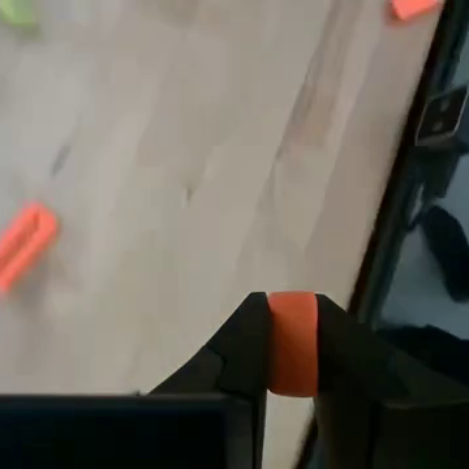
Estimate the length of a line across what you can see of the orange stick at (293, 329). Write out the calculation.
Physical span ≈ 2.3 cm
Opposite edges: (293, 292), (293, 396)
Apparent span = 396 - 292 = 104 px
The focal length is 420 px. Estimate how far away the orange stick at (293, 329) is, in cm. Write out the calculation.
Depth = focal length * physical span / apparent span = 420 * 2.3 / 104 = 9.3 cm
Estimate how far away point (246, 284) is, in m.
0.310
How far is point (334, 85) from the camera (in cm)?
33.6
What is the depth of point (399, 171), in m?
0.349
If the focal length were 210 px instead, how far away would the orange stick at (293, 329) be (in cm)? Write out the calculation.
Depth = focal length * physical span / apparent span = 210 * 2.3 / 104 = 4.6 cm
